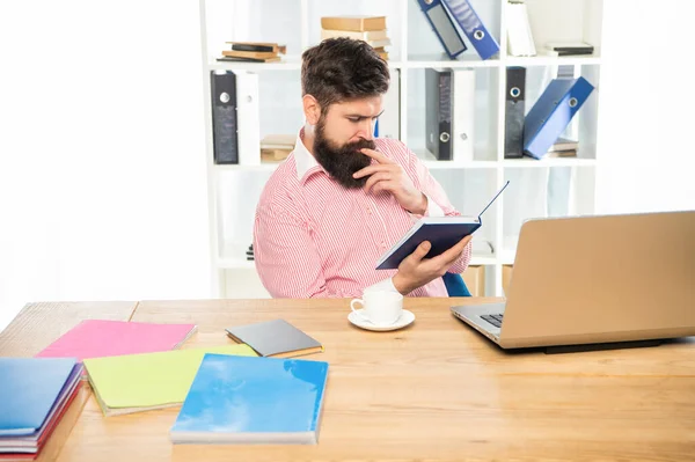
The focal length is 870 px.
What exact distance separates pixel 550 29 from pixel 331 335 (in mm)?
2234

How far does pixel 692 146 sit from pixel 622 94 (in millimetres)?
395

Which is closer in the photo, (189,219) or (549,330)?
(549,330)

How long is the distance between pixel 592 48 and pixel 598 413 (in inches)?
88.5

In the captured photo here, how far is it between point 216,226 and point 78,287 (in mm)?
675

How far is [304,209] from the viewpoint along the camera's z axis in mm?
2379

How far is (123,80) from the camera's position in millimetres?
3482

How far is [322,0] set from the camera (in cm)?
350

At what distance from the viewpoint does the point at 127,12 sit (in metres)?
3.45

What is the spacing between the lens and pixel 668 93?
3.67 m

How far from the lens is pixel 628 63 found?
3625mm

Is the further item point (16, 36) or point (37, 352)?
point (16, 36)

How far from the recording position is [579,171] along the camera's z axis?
11.7ft

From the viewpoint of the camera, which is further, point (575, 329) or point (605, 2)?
point (605, 2)

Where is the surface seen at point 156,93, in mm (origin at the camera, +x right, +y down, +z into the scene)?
(-757, -548, 3477)

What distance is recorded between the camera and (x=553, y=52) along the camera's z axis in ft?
10.9

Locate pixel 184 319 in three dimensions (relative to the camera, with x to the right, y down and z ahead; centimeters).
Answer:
(-35, 19, 186)

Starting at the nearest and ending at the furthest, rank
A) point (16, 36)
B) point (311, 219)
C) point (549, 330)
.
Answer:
point (549, 330) → point (311, 219) → point (16, 36)

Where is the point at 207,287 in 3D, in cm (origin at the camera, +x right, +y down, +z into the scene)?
(-56, 23, 349)

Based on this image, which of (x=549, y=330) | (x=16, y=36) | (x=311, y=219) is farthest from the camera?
(x=16, y=36)

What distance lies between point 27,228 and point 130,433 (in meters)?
2.35

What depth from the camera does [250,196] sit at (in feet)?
12.2

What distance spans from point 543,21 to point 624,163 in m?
0.71
